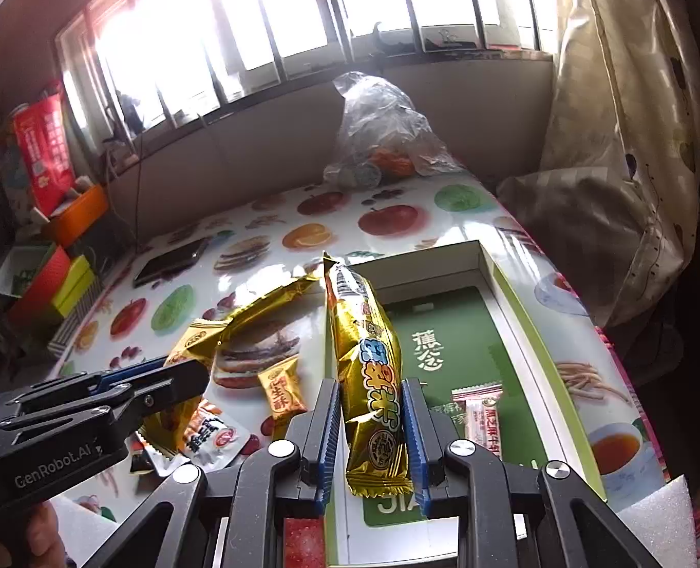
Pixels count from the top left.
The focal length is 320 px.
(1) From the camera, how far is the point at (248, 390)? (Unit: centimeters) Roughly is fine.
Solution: 26 centimeters or so.
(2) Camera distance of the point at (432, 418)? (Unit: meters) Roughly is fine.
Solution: The point at (432, 418) sits about 0.09 meters away.
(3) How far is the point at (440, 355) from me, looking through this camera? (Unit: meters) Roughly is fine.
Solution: 0.23 meters, roughly.
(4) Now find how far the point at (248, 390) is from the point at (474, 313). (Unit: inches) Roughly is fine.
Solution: Roughly 8 inches in a straight line.
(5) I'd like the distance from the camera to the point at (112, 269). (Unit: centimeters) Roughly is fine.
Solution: 64 centimeters or so.
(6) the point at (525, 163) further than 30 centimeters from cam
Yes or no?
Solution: yes
